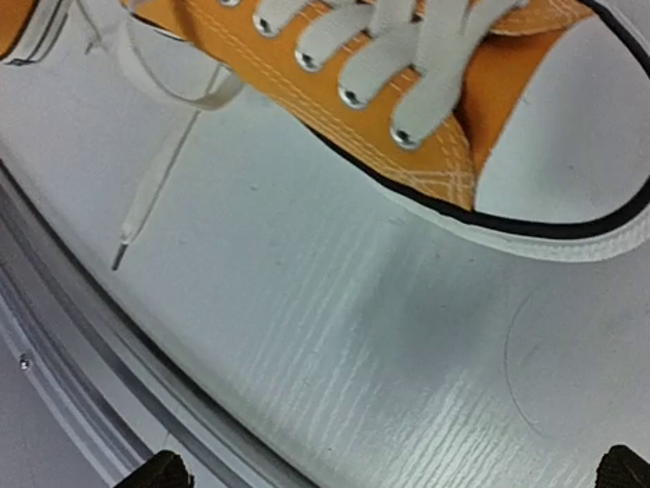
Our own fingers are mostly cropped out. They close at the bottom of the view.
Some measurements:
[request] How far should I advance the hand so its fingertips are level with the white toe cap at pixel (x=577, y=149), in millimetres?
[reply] 78 mm
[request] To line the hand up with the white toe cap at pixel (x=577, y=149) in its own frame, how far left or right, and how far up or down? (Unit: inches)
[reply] 2.2 in right, then 2.0 in up
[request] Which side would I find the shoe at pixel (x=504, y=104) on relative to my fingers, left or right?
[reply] Right
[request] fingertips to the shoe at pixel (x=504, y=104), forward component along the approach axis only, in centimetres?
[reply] 5.2 cm
